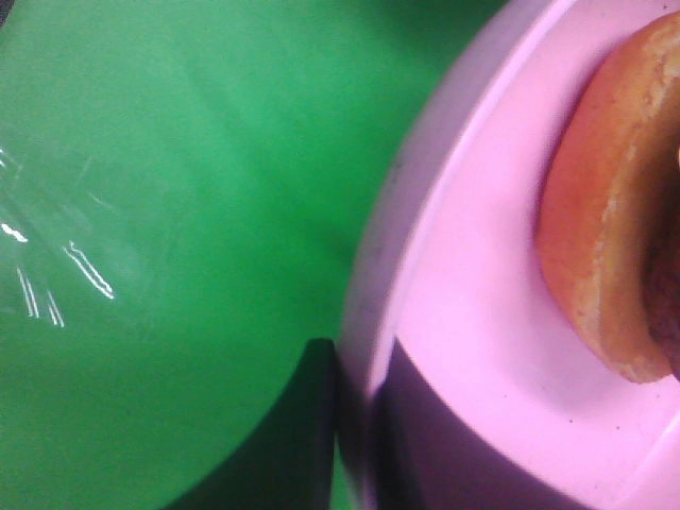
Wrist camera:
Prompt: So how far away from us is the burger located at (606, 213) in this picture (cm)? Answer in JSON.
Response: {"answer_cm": 13.3}

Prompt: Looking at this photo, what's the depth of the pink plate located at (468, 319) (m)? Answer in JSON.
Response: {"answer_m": 0.140}

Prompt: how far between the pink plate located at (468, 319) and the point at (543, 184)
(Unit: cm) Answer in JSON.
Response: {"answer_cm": 4.3}

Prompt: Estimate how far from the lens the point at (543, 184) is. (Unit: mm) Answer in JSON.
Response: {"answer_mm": 148}

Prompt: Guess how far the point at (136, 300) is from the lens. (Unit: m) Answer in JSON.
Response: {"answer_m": 0.197}

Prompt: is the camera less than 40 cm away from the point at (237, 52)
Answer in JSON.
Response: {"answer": true}

